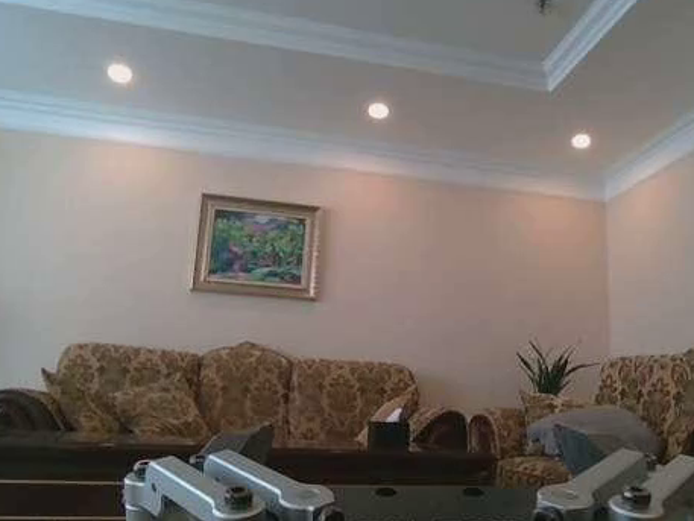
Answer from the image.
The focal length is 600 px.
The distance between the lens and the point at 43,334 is 11.9 ft.
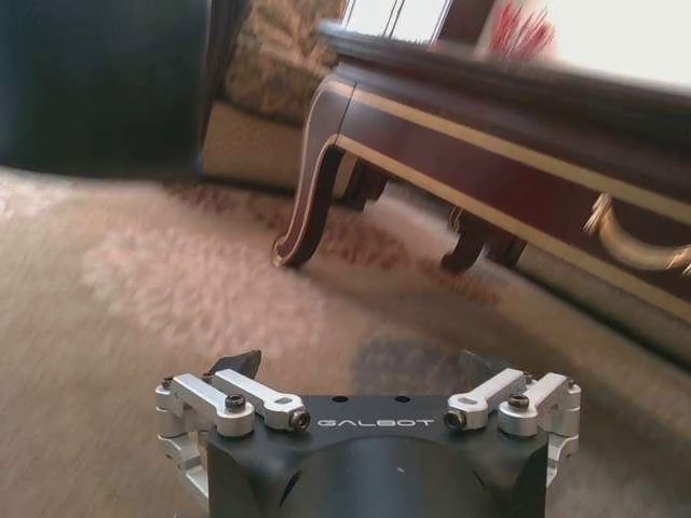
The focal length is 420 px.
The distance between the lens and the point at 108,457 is 1.4 ft.
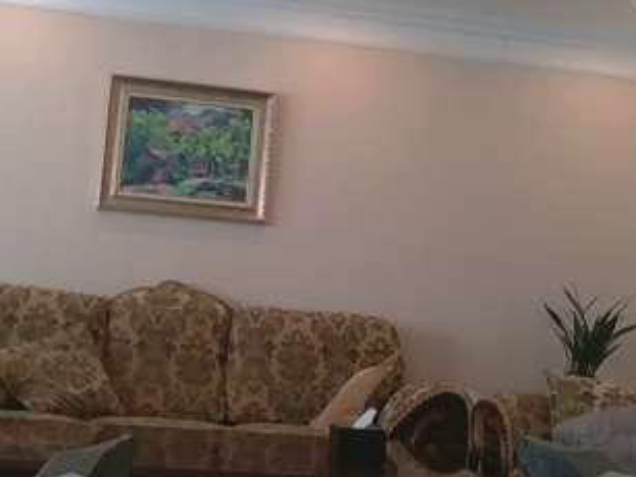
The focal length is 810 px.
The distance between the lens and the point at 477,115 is 13.7 ft.
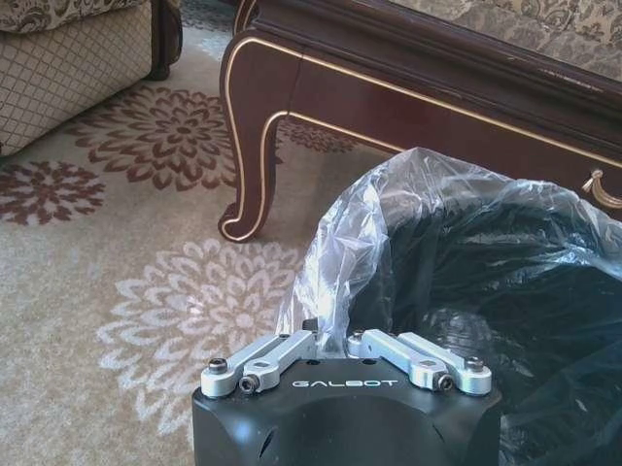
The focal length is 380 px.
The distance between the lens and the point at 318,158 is 3.9 ft.
